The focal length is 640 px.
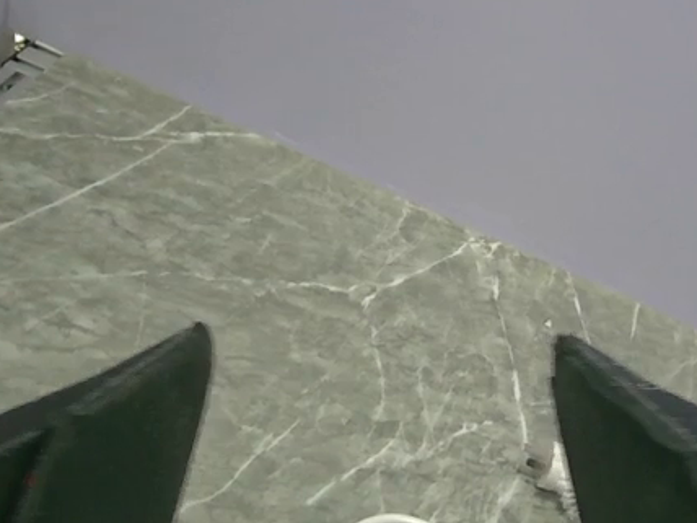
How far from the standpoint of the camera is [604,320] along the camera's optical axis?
0.63 meters

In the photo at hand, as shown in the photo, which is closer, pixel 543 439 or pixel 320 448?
pixel 320 448

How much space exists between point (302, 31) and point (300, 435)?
13.45 inches

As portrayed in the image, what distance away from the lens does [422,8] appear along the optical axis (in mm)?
526

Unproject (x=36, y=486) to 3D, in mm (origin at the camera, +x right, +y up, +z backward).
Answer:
(-39, -29, -84)

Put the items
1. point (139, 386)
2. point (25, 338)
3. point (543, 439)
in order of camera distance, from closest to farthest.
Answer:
point (139, 386)
point (25, 338)
point (543, 439)

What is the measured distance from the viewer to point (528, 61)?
537 mm

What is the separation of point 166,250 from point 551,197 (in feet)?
1.20

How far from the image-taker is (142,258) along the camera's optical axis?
1.548 ft

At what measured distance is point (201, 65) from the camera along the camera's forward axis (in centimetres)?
59.5

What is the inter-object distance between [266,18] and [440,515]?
1.388 ft

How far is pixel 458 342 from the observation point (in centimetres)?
53.3

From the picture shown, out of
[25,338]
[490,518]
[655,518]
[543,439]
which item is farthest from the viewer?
[543,439]

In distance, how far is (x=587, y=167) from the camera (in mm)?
590

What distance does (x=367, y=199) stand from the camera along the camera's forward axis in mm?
619

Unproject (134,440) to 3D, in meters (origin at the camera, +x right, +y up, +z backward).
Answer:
(-0.036, -0.031, -0.112)

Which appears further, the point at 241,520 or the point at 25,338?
the point at 25,338

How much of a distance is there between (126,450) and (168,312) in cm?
35.0

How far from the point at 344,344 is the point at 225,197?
0.541ft

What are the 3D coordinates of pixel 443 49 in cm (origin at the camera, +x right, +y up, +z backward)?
(8.2, 18.2, -54.5)

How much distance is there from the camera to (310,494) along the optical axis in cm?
39.4

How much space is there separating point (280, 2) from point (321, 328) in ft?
0.91

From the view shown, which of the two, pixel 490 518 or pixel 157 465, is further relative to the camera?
pixel 490 518
